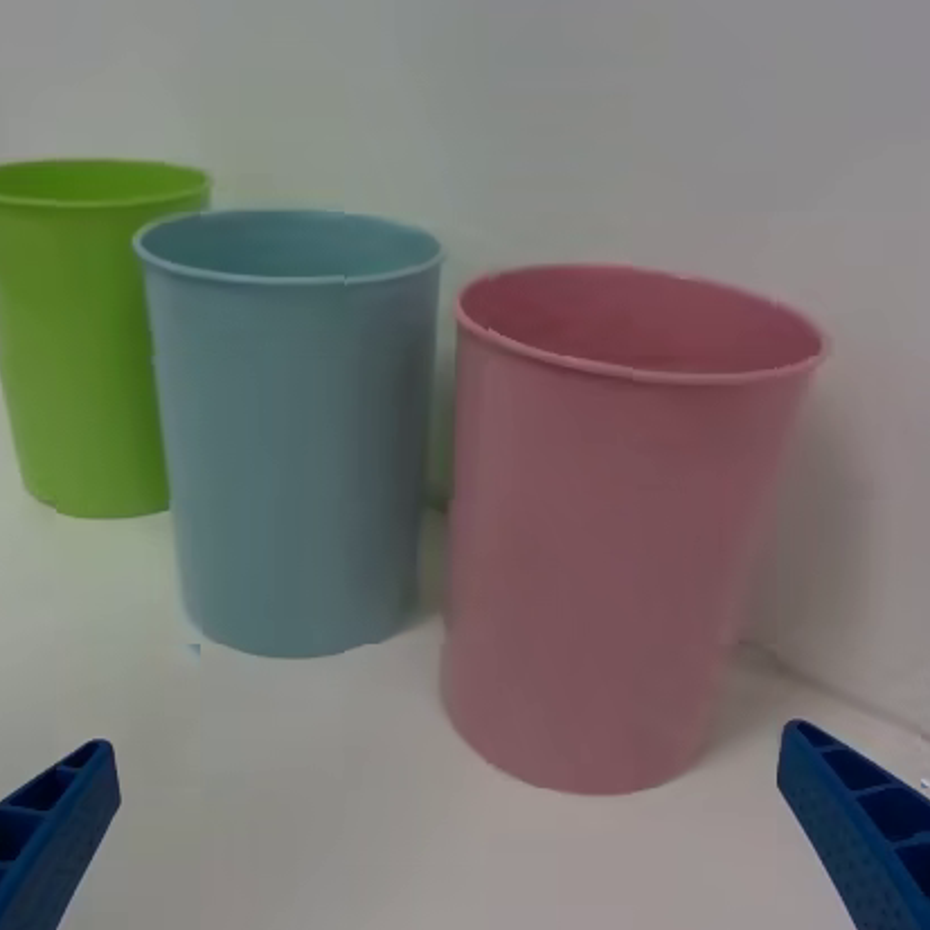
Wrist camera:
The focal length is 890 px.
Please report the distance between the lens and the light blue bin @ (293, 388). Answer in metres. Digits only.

0.427

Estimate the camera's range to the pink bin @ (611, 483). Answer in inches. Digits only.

13.7

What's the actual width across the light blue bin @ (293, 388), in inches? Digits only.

5.5

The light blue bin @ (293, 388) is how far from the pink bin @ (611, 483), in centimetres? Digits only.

16.6

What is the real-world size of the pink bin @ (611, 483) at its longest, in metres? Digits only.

0.260

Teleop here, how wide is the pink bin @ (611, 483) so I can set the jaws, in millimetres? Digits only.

136

